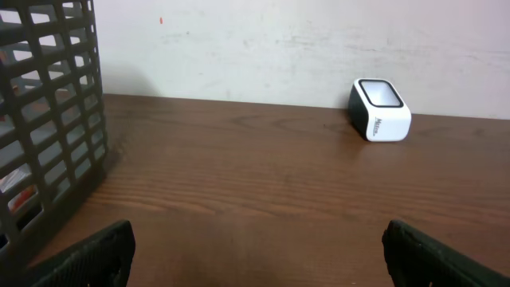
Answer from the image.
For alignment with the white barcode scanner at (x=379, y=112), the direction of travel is right.
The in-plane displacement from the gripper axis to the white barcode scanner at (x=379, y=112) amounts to 22.3 cm right and 8.4 cm down.
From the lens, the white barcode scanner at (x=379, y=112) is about 47.0 cm away.
